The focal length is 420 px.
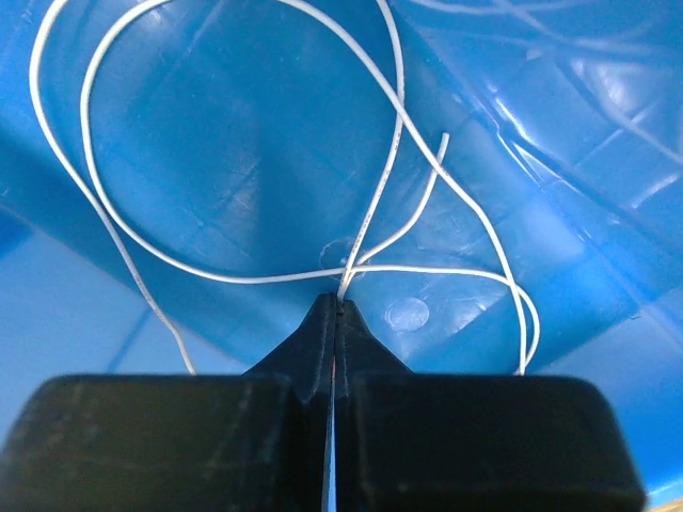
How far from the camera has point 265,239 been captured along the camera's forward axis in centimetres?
14.0

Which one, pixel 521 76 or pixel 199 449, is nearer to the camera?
pixel 199 449

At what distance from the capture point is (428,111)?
0.12 metres

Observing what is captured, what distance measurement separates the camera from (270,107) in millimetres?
119

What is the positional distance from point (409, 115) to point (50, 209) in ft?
0.39

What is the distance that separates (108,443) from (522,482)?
31 mm

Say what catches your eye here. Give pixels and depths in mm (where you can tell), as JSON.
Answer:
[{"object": "thin white cable", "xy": [228, 278]}, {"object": "blue bin", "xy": [245, 161], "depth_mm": 126}]

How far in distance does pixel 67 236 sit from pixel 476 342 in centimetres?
15.3

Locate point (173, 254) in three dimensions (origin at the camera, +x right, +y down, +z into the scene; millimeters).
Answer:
(-58, 0, 144)

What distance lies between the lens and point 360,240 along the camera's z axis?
140mm

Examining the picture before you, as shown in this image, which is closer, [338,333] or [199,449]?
[199,449]

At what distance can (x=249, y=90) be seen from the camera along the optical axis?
116 millimetres

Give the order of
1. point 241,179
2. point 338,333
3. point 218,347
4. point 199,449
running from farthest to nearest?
point 218,347
point 241,179
point 338,333
point 199,449

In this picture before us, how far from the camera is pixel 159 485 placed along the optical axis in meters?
0.03

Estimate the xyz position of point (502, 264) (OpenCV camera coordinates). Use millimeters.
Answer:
(55, 3, 144)

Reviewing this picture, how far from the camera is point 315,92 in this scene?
0.12 metres

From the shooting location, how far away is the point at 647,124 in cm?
12.1

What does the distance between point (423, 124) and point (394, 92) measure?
0.042ft
